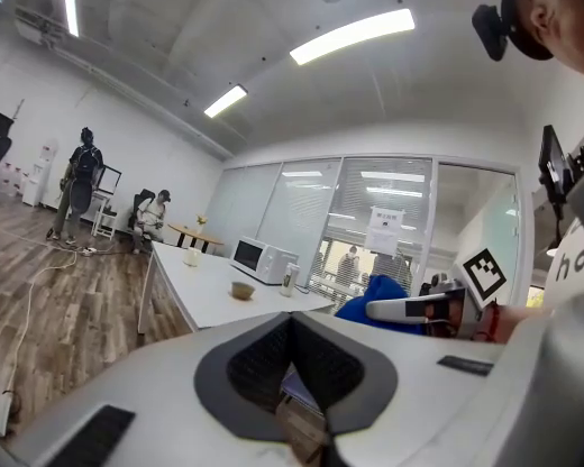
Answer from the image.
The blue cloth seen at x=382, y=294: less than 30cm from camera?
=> yes
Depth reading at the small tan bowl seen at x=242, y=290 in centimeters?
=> approximately 73cm
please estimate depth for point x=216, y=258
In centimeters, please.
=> approximately 134cm
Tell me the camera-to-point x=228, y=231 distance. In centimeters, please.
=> approximately 308cm
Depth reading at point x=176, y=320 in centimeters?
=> approximately 136cm
